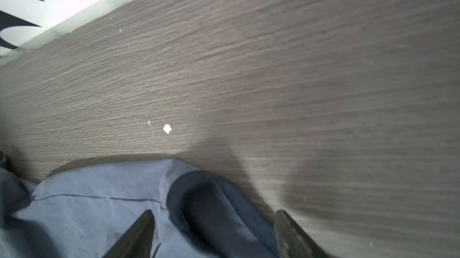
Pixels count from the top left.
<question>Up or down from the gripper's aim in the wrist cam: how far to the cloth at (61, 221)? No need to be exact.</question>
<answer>Down 10 centimeters</answer>
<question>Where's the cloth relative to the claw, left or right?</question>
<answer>Left</answer>
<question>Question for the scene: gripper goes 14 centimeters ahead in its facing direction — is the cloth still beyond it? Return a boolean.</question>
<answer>False</answer>
